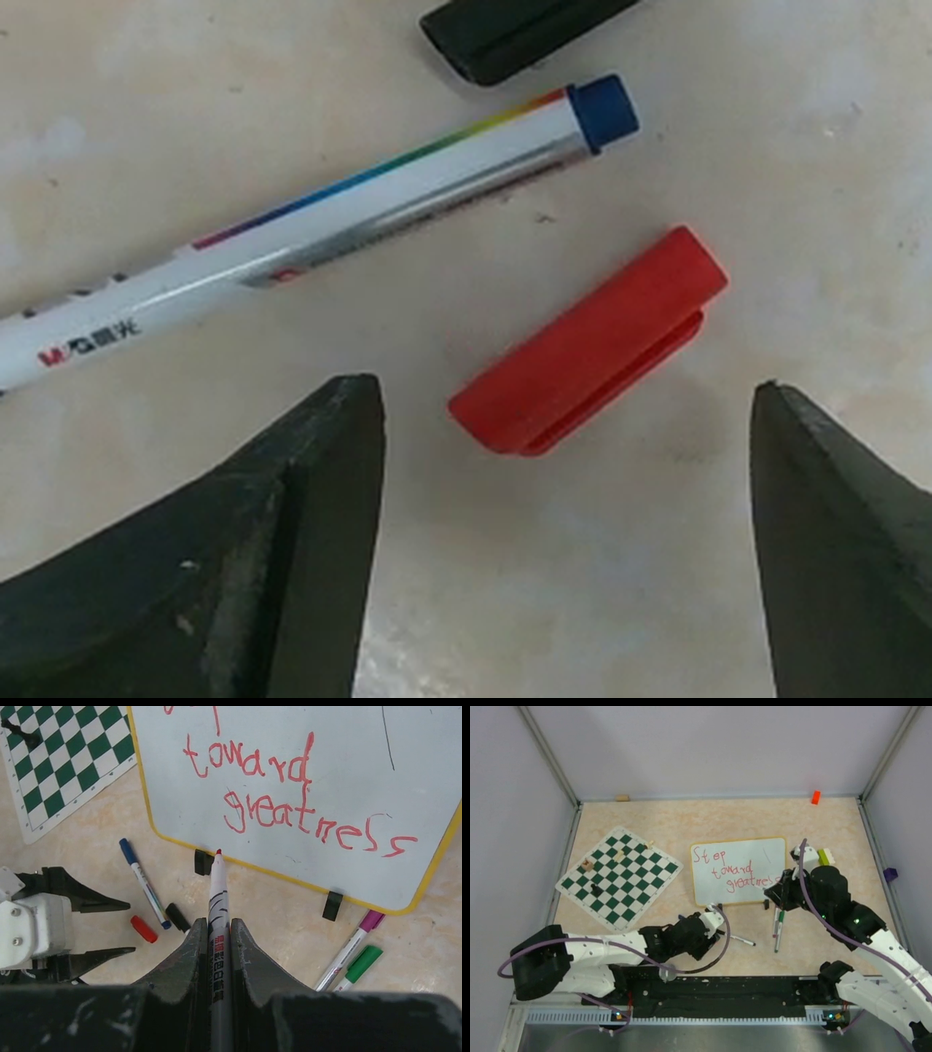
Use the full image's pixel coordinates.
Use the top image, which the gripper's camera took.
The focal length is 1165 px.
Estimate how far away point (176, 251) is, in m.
0.167
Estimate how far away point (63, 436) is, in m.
0.175
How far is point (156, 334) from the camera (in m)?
0.173
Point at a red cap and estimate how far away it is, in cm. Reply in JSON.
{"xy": [589, 339], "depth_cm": 16.4}
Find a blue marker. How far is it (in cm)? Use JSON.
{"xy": [178, 280], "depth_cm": 16.3}
